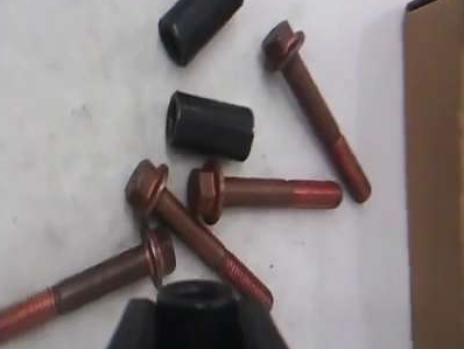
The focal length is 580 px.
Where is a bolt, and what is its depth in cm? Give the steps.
Position in the image: (281, 44)
Edges: (275, 27), (340, 175)
Size in the image = √((340 − 275)² + (175 − 27)²) = 162 px
True size ≈ 6.5 cm
Depth = focal length × true size / size in the image = 580 × 6.5 / 162 = 23.3 cm
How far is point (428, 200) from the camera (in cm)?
23.5
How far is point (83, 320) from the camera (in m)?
0.20
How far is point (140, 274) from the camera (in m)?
0.20
